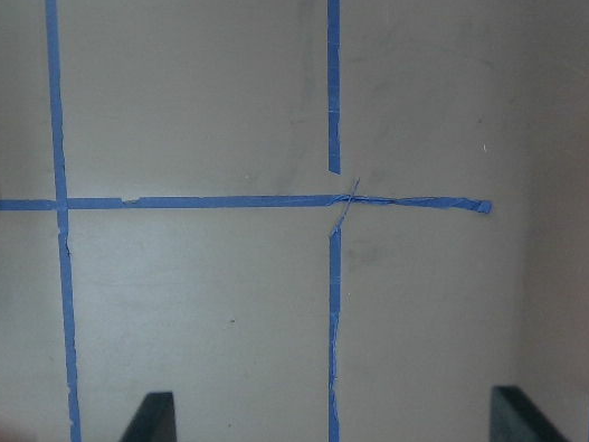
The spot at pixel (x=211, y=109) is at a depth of 17.5 inches.
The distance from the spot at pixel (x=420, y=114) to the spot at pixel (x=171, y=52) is 8.6 inches.
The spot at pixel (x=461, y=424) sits 18.8 inches from the camera.
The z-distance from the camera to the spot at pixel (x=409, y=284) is 18.1 inches.
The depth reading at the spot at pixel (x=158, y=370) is 18.9 inches.
